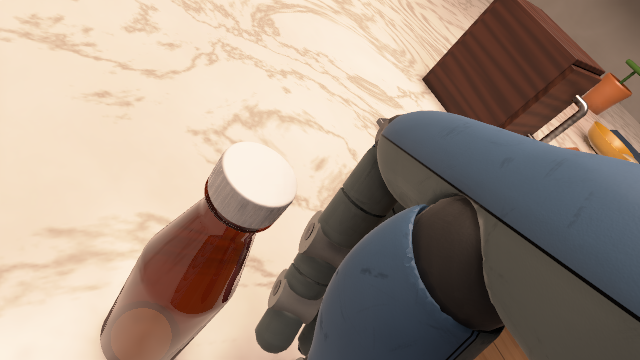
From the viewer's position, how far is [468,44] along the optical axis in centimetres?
79.3

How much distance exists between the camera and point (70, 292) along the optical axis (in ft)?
0.888

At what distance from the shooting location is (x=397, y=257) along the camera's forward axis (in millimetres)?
117

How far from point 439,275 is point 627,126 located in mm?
2582

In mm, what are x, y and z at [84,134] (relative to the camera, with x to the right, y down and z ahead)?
(-197, -38, 349)

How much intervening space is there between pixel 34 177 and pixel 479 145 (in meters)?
0.311

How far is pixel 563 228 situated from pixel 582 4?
3.552 metres

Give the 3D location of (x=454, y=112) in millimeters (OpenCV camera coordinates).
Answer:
(265, -133, 822)

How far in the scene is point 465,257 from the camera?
106 millimetres

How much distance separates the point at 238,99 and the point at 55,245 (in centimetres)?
26.4

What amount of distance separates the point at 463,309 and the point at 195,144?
34.8 cm

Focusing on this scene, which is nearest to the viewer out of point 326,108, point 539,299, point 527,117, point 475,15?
point 539,299

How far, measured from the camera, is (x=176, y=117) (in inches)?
16.48

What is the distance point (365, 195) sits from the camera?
0.207m

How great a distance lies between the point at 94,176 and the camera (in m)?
0.330

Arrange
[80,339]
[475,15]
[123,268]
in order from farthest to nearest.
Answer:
1. [475,15]
2. [123,268]
3. [80,339]

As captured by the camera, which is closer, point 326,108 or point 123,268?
point 123,268

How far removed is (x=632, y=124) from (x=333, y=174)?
2493mm

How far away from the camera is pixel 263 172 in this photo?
6.65 inches

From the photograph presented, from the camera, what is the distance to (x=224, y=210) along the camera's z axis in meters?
0.164

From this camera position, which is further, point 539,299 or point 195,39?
point 195,39

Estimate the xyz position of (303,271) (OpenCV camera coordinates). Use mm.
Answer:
(-9, 51, 232)

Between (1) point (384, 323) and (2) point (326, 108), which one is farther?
(2) point (326, 108)
